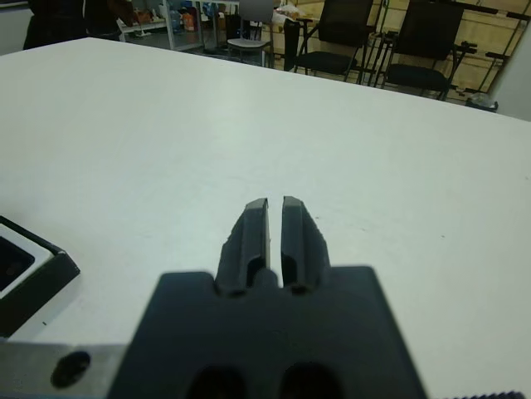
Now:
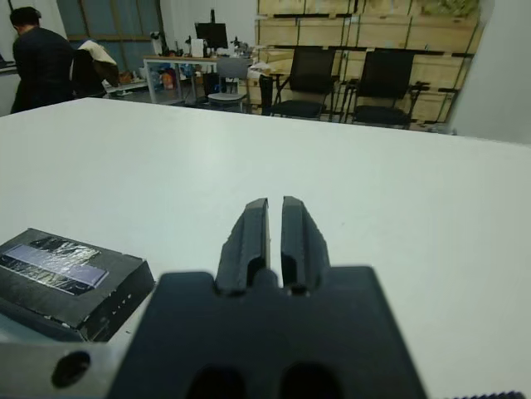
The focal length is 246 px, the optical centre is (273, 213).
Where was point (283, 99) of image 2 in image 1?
[309, 49]
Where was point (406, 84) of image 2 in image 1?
[451, 43]
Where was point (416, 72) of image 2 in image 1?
[464, 31]
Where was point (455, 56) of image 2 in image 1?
[510, 16]
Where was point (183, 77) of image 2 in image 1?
[205, 18]
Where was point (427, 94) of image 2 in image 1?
[473, 58]
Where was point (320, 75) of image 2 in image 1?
[354, 24]
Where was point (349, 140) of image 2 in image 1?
[362, 105]
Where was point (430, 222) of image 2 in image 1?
[427, 219]
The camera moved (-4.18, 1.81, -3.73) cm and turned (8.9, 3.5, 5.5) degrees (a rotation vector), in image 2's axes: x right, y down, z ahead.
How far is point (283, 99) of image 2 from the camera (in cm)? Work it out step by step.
Match in image 1: (309, 49)
Lens distortion: small
With the camera's turn undone = (309, 49) rotated by (-8.9, -3.5, -5.5) degrees = (279, 98)
Parallax in x = 279 - 283 = -4 px, too small to triangulate
Depth ≈ 262.6 cm
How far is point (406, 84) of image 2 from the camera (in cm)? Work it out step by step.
Match in image 1: (451, 43)
Lens distortion: small
With the camera's turn undone = (451, 43) rotated by (-8.9, -3.5, -5.5) degrees = (402, 86)
Parallax in x = 402 - 406 = -4 px, too small to triangulate
Depth ≈ 220.3 cm
